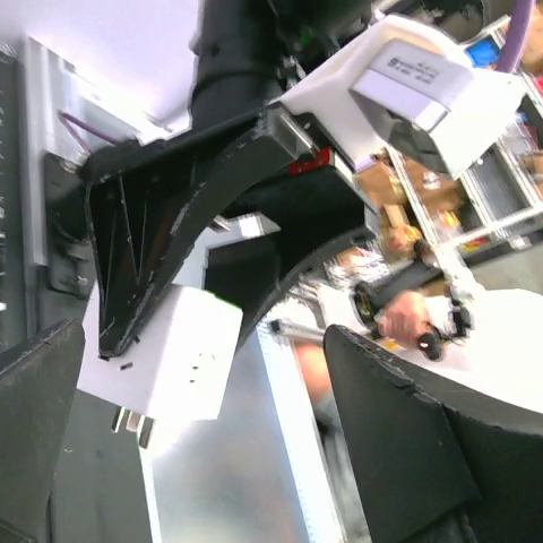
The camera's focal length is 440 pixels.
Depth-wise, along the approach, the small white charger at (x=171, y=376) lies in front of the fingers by 0.9 centimetres.
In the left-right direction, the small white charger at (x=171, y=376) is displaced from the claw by 1.5 centimetres to the left.
